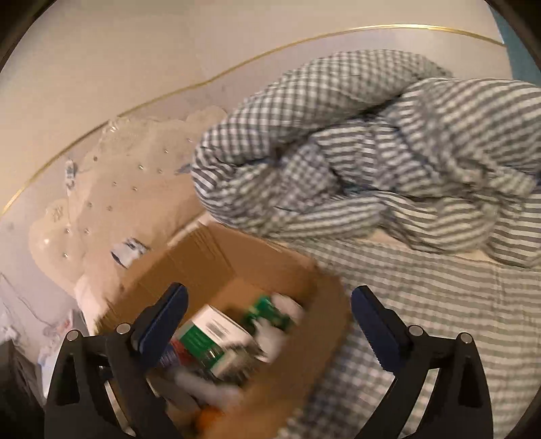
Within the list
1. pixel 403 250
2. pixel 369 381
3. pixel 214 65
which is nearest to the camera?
pixel 369 381

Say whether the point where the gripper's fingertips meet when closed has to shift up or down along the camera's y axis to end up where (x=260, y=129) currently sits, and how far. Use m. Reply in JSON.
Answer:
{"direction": "up", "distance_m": 0.198}

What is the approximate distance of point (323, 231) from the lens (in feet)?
1.386

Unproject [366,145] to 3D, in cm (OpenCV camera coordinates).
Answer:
(18.5, -15.7, 35.1)

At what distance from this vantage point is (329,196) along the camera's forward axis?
1.444 feet

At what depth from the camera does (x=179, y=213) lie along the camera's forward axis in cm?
69.6

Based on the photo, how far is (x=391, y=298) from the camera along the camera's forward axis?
29.0 centimetres

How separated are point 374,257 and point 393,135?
23.9cm

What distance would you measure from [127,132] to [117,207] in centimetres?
44.5

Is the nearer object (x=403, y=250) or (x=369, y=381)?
(x=369, y=381)

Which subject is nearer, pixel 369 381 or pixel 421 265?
pixel 369 381

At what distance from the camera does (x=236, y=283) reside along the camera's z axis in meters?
0.418

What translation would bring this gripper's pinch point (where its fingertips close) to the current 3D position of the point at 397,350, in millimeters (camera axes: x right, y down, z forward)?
(48, 11, -71)

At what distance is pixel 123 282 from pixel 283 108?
38.5 centimetres

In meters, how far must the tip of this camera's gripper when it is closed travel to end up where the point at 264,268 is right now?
0.188

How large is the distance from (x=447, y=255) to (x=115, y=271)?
85.6 centimetres

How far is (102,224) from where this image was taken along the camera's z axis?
0.800 m

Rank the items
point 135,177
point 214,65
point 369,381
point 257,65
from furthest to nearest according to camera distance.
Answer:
point 214,65
point 257,65
point 135,177
point 369,381

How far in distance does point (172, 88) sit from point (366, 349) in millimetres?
1681

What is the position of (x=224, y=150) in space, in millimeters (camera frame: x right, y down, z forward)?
(-84, -138, 355)

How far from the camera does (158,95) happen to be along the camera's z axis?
3.460ft

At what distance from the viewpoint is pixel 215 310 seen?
292 millimetres

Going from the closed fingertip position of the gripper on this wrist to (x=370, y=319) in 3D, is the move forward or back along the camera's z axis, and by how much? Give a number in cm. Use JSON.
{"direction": "back", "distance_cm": 4.4}

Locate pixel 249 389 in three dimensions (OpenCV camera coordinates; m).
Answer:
(-0.018, 0.137, 0.135)

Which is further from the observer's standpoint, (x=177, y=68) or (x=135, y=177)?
(x=177, y=68)

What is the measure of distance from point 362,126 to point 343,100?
3.50 inches

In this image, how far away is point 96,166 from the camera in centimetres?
78.3
